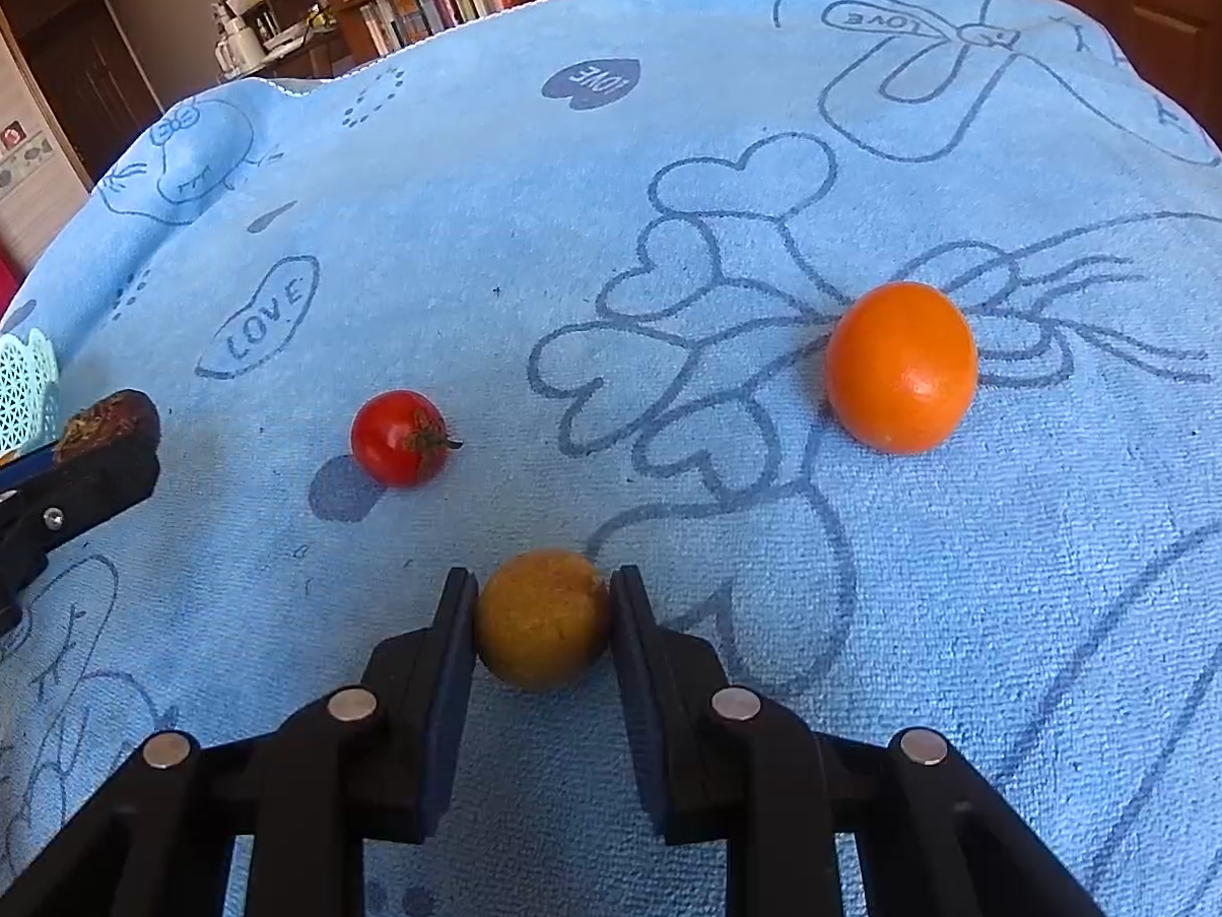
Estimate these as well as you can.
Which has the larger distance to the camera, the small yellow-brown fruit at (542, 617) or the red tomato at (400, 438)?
red tomato
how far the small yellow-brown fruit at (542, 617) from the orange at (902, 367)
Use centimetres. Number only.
9.0
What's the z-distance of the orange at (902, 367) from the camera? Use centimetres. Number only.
11.7
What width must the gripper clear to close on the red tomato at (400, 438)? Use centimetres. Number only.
2.8
